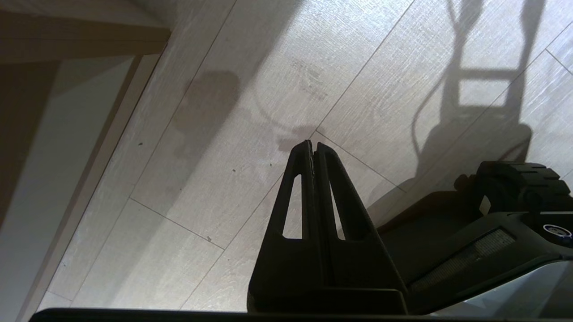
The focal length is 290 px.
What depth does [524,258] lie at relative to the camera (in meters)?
0.259

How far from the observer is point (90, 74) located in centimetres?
35.5

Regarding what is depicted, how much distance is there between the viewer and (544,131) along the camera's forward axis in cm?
45.7

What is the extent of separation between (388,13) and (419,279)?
34.3 cm

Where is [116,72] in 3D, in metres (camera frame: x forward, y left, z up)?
(0.354, 0.210, 0.113)

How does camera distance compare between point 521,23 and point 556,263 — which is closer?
point 556,263

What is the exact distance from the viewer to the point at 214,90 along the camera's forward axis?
438 millimetres

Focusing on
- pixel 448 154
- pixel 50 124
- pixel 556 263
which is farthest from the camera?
pixel 448 154

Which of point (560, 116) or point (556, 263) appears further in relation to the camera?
point (560, 116)

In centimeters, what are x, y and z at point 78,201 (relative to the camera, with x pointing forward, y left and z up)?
(48.1, 35.2, -6.4)

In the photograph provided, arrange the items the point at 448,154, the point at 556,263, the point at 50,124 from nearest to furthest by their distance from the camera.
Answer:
1. the point at 556,263
2. the point at 50,124
3. the point at 448,154

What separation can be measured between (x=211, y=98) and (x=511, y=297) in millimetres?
431

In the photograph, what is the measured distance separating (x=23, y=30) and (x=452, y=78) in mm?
482

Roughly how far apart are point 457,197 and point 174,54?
51.7cm

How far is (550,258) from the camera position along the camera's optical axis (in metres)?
0.251

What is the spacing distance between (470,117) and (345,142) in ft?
0.646

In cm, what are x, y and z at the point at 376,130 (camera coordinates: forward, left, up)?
(46.0, -14.1, 5.3)

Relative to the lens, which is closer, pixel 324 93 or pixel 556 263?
pixel 556 263

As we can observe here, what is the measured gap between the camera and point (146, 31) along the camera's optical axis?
33.5 centimetres

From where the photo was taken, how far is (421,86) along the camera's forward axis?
433 mm

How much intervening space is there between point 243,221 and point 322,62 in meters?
0.304

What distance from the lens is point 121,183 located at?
0.505 m

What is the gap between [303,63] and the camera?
0.421 m
